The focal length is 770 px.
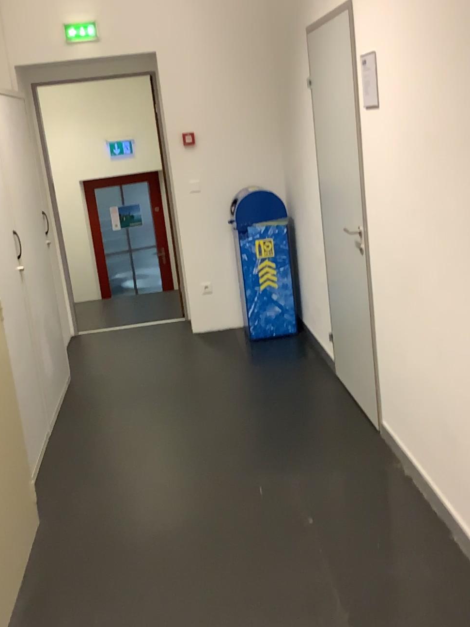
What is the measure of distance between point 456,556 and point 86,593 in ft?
4.35

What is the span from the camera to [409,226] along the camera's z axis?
9.48 ft

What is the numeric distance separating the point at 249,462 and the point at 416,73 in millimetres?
1970

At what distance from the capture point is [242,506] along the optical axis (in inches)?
130

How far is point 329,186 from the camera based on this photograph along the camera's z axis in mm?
4318

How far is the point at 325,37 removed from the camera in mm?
3840

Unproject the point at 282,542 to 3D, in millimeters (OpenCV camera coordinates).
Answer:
(182, 880, 2981)

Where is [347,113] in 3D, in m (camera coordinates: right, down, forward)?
(0.53, -0.95, 3.64)

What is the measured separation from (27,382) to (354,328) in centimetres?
168

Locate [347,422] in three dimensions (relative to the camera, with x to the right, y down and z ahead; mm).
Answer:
(597, 577, 4090)

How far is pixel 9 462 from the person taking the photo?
300cm

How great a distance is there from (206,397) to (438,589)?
2277 mm

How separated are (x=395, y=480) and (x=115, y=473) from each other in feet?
4.32

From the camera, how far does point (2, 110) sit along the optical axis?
426 centimetres

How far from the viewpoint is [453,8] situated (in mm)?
2194

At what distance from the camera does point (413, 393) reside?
10.3 ft

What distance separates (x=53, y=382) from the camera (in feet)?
15.2
